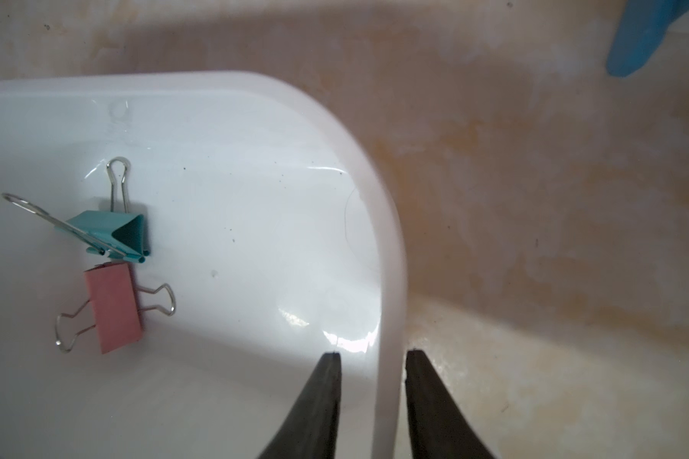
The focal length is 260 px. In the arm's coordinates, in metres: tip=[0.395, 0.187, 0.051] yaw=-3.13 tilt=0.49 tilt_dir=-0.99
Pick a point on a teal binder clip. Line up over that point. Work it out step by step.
Teal binder clip: at (113, 231)
Going straight down, the gripper lands at: (390, 325)
Error right in the picture ≈ -0.170 m
Error up in the picture ≈ 0.043 m
Picture right, in the arm's axes = (cos(yaw), sin(yaw)) = (cos(-3.13), sin(-3.13)) = (-1.000, -0.012)
Picture up, in the arm's axes = (-sin(yaw), cos(yaw)) = (0.012, -1.000)
Move = error right × picture right + error up × picture up = -0.170 × (-1.000, -0.012) + 0.043 × (0.012, -1.000) = (0.171, -0.041) m
Goal = tip + move = (0.395, 0.187) + (0.171, -0.041) = (0.566, 0.146) m
Length of the move = √(0.171² + (-0.041)²) = 0.176 m
Lined up before moving (within 0.02 m)? 0.176 ≥ 0.02, so no
